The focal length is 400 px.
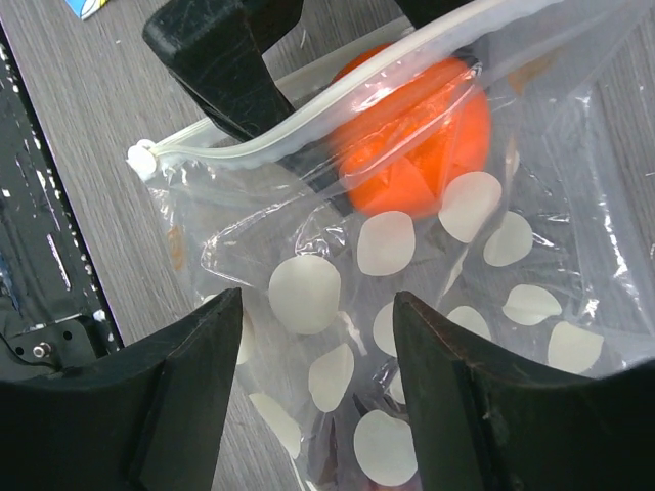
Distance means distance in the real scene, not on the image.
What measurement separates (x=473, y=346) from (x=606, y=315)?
0.177m

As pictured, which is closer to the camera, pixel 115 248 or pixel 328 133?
pixel 328 133

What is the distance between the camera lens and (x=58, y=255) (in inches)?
10.44

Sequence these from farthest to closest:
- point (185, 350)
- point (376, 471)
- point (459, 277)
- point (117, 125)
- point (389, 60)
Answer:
point (117, 125)
point (459, 277)
point (376, 471)
point (389, 60)
point (185, 350)

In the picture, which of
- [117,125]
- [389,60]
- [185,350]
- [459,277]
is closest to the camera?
[185,350]

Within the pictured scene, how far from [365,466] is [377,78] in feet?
0.480

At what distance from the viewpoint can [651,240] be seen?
21.1 cm

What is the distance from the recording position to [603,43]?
0.659ft

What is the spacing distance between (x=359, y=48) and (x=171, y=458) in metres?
0.211

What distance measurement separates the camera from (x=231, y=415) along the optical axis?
0.865 feet

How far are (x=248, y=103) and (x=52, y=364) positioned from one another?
252 mm

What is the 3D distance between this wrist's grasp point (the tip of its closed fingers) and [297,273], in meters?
0.012

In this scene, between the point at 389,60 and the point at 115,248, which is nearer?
the point at 389,60

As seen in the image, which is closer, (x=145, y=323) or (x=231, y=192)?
(x=231, y=192)

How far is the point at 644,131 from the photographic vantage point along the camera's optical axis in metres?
0.204

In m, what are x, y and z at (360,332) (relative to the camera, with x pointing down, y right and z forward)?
(0.035, 0.016, 0.171)

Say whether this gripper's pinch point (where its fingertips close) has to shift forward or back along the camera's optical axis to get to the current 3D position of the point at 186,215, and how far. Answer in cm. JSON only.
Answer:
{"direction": "forward", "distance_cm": 9.1}

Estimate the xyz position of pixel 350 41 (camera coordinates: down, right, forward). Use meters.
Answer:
(-0.114, 0.016, 0.219)

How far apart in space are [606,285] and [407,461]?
0.485 ft

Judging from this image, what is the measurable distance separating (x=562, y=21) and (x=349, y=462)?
0.235m

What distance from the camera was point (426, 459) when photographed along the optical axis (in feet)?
0.351

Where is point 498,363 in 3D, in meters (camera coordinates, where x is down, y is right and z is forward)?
(0.022, 0.035, 0.079)

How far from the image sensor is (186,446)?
9.2 centimetres

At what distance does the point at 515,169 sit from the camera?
0.216 m

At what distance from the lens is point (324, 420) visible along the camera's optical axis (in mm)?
165

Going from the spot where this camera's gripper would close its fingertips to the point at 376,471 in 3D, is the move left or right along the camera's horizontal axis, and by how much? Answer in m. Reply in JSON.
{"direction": "right", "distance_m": 0.024}

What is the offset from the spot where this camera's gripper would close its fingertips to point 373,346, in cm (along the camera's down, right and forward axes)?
(2.4, 2.4, 2.4)
